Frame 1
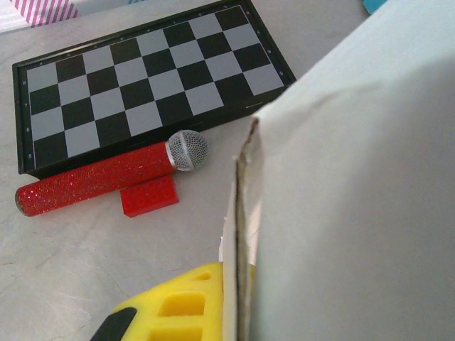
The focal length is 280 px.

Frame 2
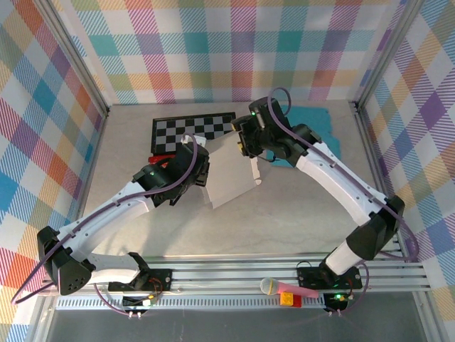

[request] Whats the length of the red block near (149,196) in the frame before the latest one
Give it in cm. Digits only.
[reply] 6.3
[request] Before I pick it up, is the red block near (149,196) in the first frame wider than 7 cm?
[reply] no
